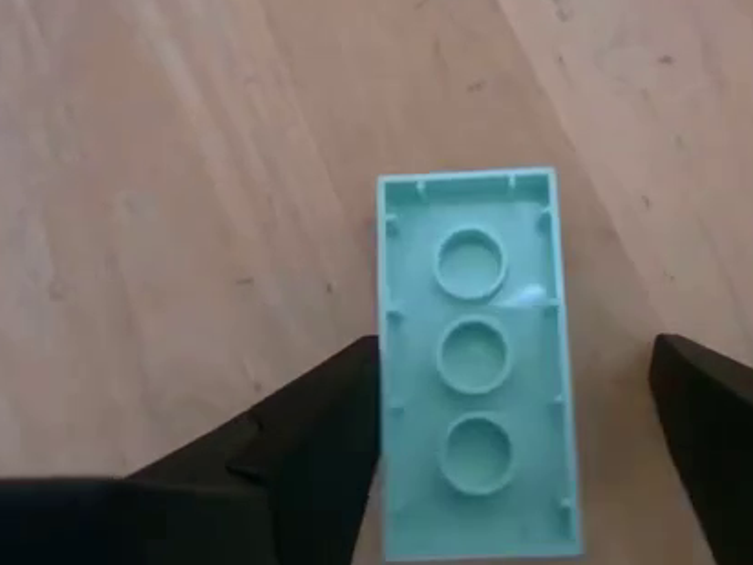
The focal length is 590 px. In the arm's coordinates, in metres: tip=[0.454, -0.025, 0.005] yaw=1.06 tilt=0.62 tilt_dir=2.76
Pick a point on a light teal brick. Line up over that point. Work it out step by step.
Light teal brick: pixel (474, 359)
Where the gripper would land: (518, 357)
Gap right in the picture ≈ -0.007 m
Gap up in the picture ≈ -0.002 m
Picture right, in the arm's axes = (cos(yaw), sin(yaw)) = (cos(1.06), sin(1.06)) = (0.489, 0.872)
Picture up, in the arm's axes = (-sin(yaw), cos(yaw)) = (-0.872, 0.489)
Move = gap right × picture right + gap up × picture up = -0.007 × (0.489, 0.872) + (-0.002) × (-0.872, 0.489) = (-0.002, -0.007) m
New position = tip + move = (0.454, -0.025) + (-0.002, -0.007) = (0.452, -0.032) m
Length of the move = √((-0.002)² + (-0.007)²) = 0.007 m
Lined up before moving (within 0.02 m)? 0.007 < 0.02, so yes
